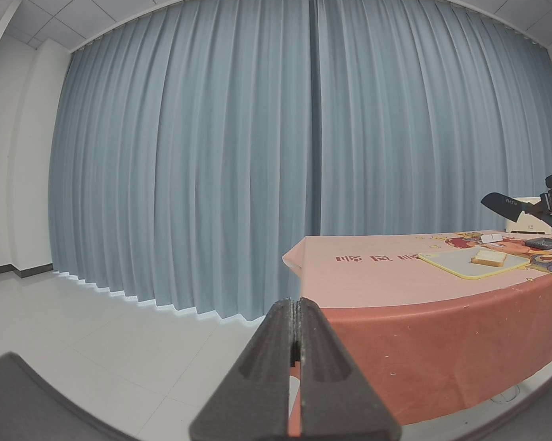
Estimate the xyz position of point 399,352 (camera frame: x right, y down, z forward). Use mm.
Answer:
(168, 192, 236)

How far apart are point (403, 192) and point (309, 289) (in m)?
1.243

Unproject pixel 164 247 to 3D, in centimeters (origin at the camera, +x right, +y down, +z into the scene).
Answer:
(-87.3, 22.5, 152.3)

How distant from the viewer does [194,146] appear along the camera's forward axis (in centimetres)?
139.2

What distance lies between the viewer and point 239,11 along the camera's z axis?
1194 millimetres

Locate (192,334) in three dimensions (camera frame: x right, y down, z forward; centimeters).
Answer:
(-58.1, 80.0, 130.5)

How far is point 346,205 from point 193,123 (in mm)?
1253

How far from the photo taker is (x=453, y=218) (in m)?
1.185

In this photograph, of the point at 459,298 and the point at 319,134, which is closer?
the point at 459,298

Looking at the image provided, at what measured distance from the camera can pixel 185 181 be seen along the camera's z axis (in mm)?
1444

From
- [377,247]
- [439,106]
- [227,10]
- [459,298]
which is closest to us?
[459,298]

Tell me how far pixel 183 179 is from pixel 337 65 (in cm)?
140.3

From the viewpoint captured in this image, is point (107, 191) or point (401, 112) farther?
point (107, 191)

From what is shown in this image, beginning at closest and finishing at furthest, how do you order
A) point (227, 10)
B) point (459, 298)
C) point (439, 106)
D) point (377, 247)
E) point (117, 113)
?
point (459, 298) < point (377, 247) < point (439, 106) < point (227, 10) < point (117, 113)

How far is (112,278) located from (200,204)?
1.227m

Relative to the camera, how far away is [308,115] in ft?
4.038

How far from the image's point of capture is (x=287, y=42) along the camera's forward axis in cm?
119.6

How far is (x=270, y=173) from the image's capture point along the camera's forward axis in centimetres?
133.7

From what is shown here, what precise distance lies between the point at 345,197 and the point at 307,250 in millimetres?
778

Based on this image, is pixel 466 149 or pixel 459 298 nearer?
pixel 459 298

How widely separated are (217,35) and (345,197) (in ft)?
5.499

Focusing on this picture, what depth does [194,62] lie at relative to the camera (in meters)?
1.341

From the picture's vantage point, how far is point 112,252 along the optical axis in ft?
5.259
